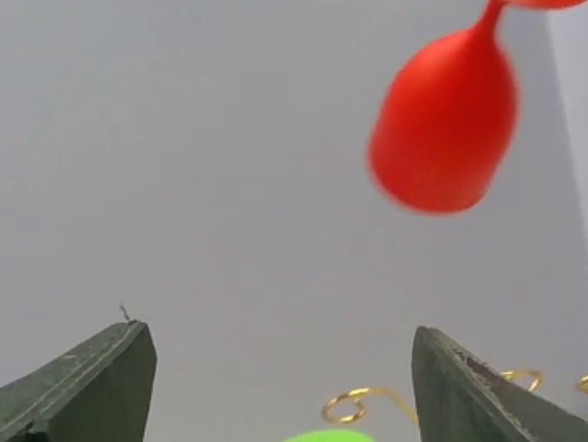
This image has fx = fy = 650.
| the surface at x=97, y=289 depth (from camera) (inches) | 29 |
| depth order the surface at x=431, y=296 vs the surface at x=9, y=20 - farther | surface at x=431, y=296 |
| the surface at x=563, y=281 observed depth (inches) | 41 |
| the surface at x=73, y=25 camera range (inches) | 29 |
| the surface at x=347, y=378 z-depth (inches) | 34 |
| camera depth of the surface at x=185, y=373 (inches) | 31 |
